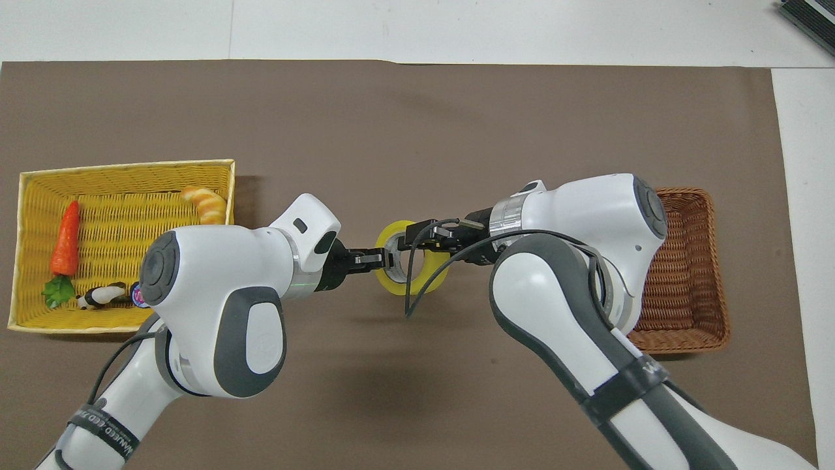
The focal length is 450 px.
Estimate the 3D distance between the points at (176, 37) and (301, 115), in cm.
31.7
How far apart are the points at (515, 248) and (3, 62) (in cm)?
114.4
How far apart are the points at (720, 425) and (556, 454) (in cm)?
55.9
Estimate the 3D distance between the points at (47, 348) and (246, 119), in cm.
56.8
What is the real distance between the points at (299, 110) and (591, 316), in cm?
74.5
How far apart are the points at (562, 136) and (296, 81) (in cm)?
56.1
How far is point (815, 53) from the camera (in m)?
0.94
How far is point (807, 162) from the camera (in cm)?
90.7
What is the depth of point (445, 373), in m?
0.85
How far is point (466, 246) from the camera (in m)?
0.59
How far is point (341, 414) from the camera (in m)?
0.83
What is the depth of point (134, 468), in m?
0.80
